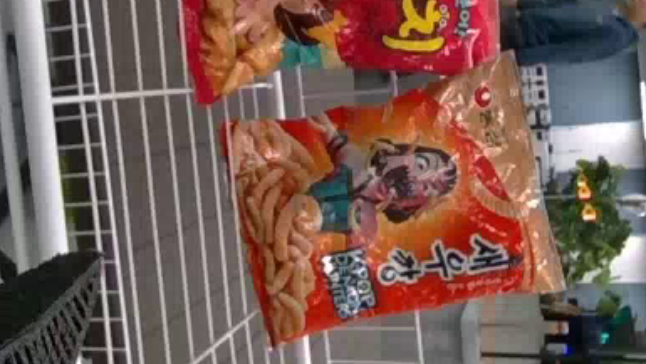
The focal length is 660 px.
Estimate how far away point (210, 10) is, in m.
0.41
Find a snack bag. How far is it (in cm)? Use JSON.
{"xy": [400, 207], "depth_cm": 44.3}
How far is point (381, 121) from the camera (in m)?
0.45
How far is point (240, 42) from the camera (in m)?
0.42
